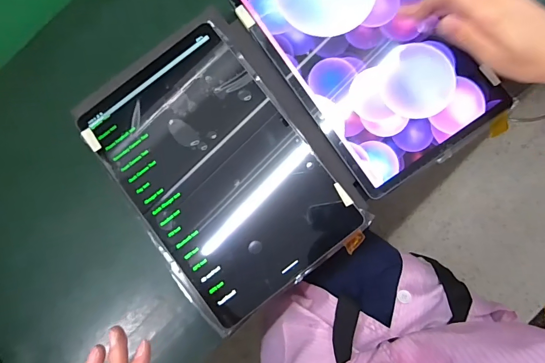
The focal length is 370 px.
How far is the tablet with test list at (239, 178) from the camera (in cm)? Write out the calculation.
Edge pixels: (147, 54), (298, 281)
Physical size: about 25.8 cm
Size in the image = sqrt((298 - 147)^2 + (281 - 54)^2) = 273 px
Distance = focal length * physical size / size in the image = 370 * 25.8 / 273 = 35.0 cm
